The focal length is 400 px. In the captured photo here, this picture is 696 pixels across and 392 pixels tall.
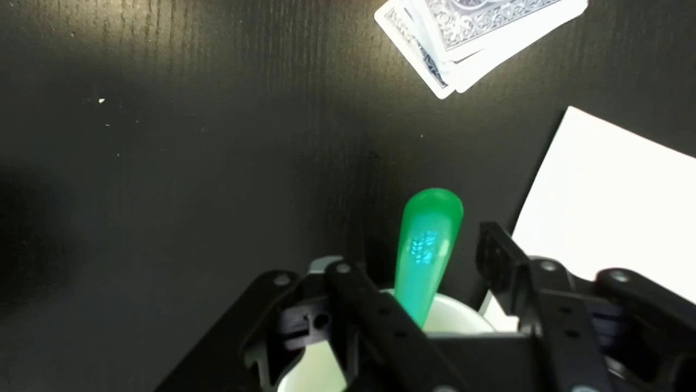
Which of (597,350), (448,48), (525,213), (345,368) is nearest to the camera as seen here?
(597,350)

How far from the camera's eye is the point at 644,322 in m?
0.11

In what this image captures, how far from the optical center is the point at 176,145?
236 mm

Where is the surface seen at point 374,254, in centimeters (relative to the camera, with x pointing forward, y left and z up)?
(24.3, -1.5, -3.4)

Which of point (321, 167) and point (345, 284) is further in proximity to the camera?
point (321, 167)

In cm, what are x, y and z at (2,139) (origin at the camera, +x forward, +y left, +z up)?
(23.5, 20.5, 3.5)

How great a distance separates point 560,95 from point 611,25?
4.7 centimetres

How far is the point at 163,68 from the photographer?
23.1 centimetres

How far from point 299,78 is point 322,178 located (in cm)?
6.0

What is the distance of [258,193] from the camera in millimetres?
239

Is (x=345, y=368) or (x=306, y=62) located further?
(x=306, y=62)

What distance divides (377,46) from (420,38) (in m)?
0.03

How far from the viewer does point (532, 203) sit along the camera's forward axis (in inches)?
9.45

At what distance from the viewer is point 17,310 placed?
9.71 inches

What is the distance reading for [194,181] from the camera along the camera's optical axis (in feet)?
0.78

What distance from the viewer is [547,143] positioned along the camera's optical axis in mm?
236

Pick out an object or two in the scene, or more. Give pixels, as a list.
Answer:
- green spoon [427,255]
- bowl [459,316]

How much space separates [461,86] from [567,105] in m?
0.06
